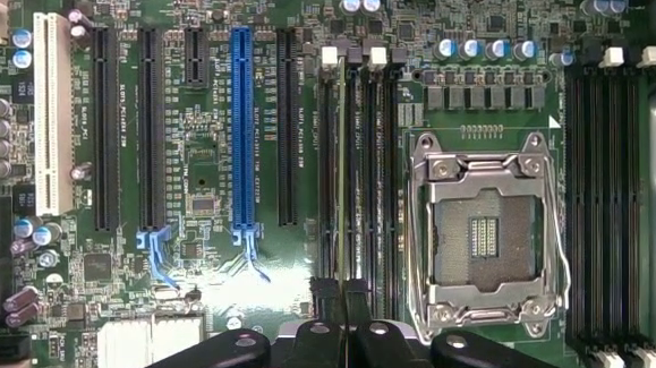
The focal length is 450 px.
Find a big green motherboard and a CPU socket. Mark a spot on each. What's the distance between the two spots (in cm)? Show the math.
Big green motherboard: pixel (323, 110), depth: about 21.1 cm
CPU socket: pixel (486, 263), depth: about 21.8 cm
Gap across the image: about 11.0 cm
Depth gap = 21.8 - 21.1 = 0.7 cm
Straight-line distance = sqrt(gap across the image^2 + depth gap^2) = sqrt(11.0^2 + 0.7^2) = 11.0 cm
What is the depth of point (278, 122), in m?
0.209
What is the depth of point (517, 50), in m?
0.218
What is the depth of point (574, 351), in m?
0.222
